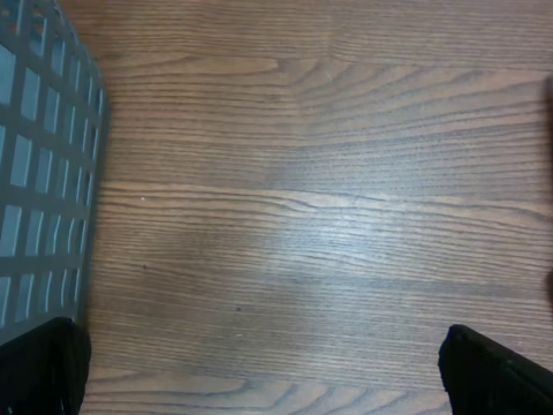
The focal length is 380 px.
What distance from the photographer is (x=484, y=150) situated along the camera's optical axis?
0.343 m

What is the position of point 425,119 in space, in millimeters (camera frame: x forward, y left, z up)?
(346, -136, 80)

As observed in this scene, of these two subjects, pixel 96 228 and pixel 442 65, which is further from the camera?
pixel 442 65

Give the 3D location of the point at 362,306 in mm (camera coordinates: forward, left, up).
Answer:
(325, -74, -85)

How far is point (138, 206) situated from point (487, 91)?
33.6cm

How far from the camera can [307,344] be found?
32.1cm

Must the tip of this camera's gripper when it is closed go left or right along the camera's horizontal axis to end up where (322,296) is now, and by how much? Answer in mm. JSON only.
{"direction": "right", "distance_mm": 44}

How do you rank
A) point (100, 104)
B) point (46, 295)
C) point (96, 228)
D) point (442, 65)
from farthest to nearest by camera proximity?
1. point (442, 65)
2. point (96, 228)
3. point (100, 104)
4. point (46, 295)

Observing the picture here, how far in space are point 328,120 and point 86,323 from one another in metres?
0.281

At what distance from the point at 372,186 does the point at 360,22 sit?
6.18 inches

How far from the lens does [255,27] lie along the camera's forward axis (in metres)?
0.353

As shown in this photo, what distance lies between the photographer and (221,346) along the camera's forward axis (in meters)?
0.320

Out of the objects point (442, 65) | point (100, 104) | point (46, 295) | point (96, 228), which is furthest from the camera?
point (442, 65)

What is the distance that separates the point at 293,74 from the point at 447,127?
0.149m

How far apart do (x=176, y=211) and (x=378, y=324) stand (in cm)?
20.2

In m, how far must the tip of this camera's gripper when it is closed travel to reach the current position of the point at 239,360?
0.245

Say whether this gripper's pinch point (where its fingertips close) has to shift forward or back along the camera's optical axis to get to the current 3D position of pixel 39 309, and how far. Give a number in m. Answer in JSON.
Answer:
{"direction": "forward", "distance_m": 0.131}

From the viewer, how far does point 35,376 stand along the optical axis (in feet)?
0.250

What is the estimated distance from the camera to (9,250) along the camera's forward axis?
18.7 centimetres

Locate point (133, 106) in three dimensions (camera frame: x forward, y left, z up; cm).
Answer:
(34.2, 13.3, 9.4)

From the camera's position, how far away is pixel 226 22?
354mm

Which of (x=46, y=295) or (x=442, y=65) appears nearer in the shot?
(x=46, y=295)

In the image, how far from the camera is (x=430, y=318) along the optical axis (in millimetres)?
325

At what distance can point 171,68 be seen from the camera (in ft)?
1.139

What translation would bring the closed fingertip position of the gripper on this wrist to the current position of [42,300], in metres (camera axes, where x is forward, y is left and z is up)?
(0.132, 0.142, -0.024)

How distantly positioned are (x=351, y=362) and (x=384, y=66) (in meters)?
0.268
